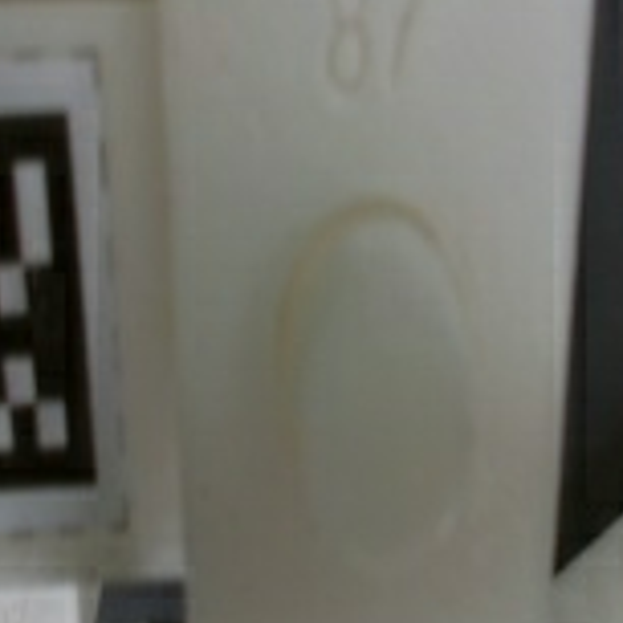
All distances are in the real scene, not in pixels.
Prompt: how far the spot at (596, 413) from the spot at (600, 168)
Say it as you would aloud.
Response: Four centimetres

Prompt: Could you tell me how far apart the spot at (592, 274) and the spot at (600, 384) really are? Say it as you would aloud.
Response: Two centimetres

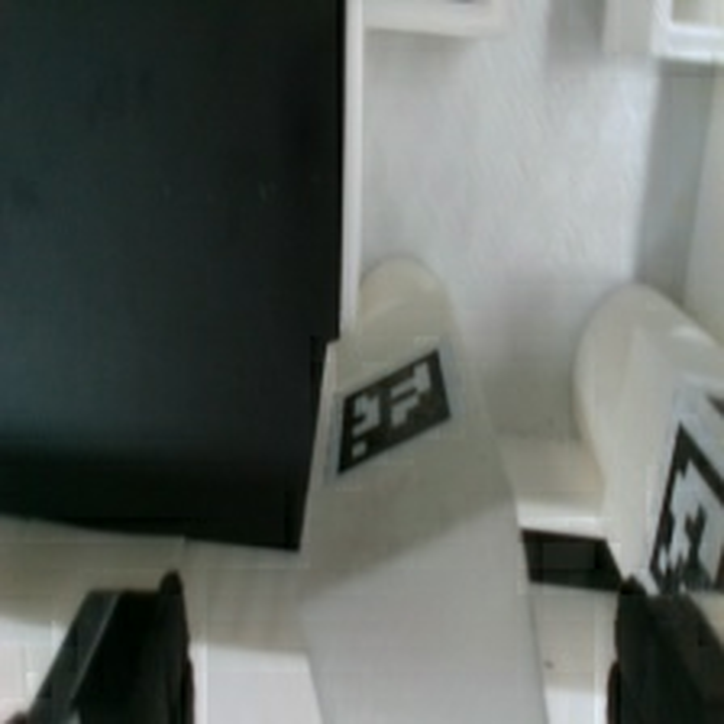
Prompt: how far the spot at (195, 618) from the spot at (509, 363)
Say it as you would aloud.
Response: Ten centimetres

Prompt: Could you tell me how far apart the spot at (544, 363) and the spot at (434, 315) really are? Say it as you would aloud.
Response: Five centimetres

